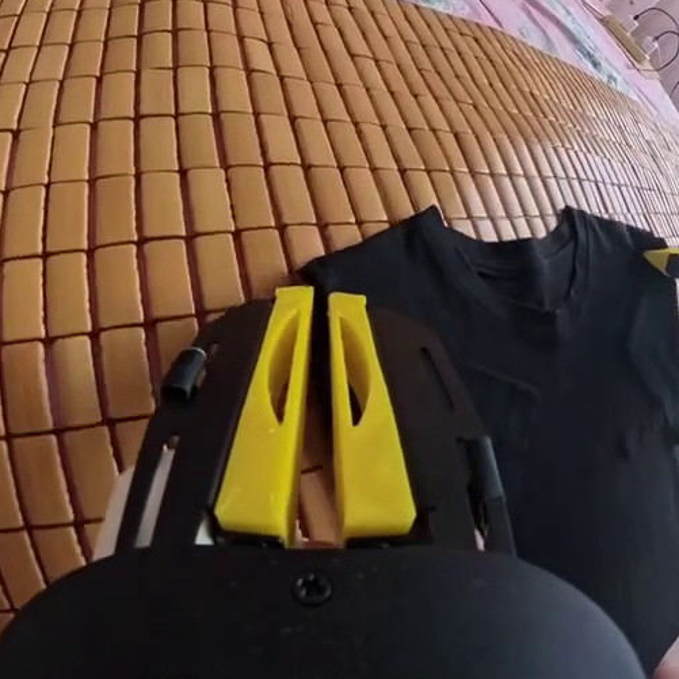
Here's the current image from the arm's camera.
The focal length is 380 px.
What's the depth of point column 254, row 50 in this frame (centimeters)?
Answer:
Estimated at 23.9 centimeters.
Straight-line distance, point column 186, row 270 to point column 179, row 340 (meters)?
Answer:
It's about 0.038 meters.
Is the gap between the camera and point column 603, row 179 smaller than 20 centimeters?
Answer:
No
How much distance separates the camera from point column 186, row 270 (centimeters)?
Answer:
19.0 centimeters from the camera.
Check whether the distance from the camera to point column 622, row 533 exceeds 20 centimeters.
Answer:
Yes
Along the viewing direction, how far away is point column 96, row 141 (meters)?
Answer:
Looks like 0.181 meters.
